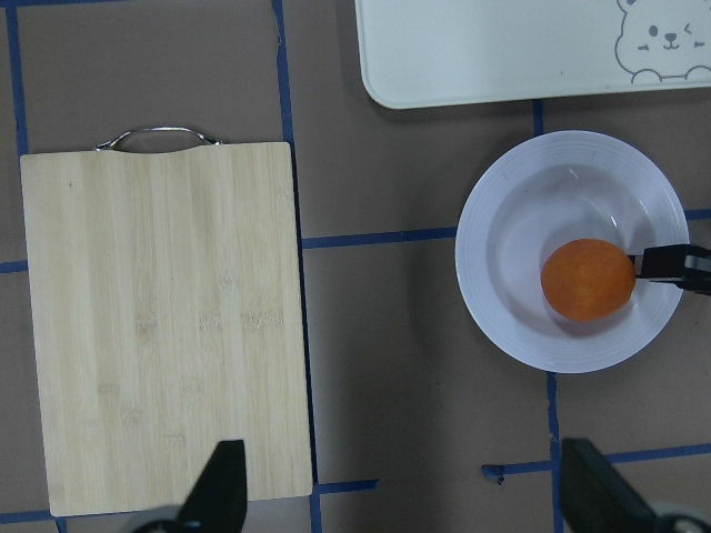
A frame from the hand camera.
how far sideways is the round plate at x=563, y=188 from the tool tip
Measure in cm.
18 right

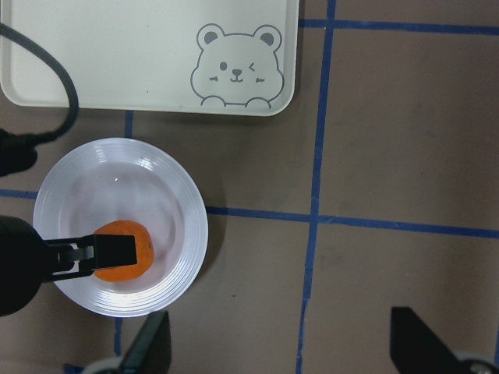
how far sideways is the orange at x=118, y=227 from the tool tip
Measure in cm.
17 left

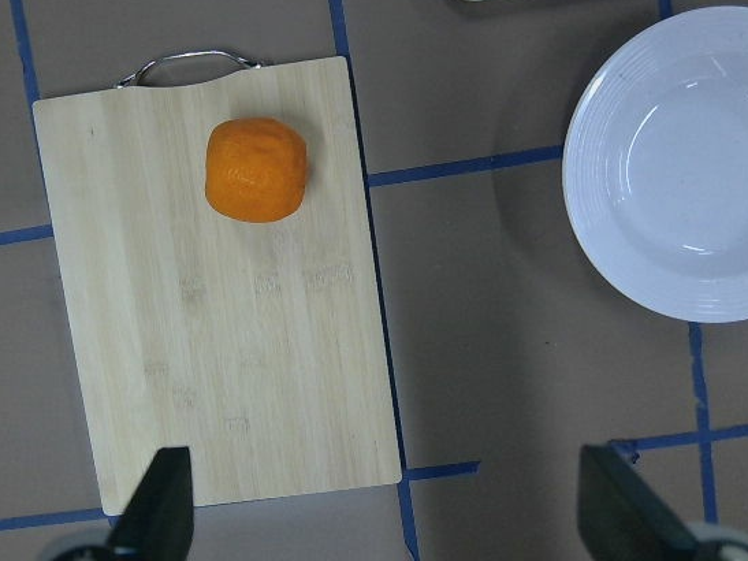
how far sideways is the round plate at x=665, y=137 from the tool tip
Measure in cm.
24 right

